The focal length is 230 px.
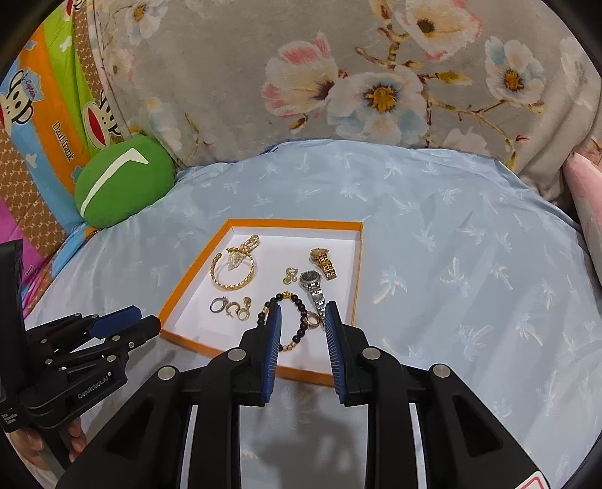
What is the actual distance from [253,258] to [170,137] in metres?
0.520

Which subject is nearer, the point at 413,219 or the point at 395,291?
the point at 395,291

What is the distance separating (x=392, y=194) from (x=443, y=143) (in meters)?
0.225

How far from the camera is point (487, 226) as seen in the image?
28.5cm

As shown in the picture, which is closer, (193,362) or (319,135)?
(193,362)

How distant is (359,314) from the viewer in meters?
0.235

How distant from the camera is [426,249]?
0.286 m

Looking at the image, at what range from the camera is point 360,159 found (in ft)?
1.417

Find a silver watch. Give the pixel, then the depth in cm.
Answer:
(314, 290), 25.3 cm

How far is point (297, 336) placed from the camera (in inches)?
8.59

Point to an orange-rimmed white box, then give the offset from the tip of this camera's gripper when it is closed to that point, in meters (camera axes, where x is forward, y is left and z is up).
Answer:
(181, 286), offset (0.130, 0.151, -0.005)

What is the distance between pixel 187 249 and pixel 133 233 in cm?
22.4

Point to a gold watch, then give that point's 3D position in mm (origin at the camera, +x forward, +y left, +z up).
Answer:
(324, 261), at (285, -27, -11)

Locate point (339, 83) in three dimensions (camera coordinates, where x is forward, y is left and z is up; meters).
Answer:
(0.379, -0.077, 0.345)

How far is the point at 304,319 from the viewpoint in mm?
232

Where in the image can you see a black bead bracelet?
[294,318]

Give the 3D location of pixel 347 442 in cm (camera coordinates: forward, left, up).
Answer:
(13.9, -3.6, -15.3)

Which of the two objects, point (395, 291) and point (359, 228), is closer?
point (395, 291)

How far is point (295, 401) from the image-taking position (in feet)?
0.569

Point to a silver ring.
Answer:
(217,305)

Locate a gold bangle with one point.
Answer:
(233, 273)

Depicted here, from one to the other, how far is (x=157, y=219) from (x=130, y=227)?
0.327 ft

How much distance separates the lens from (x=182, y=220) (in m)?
0.440
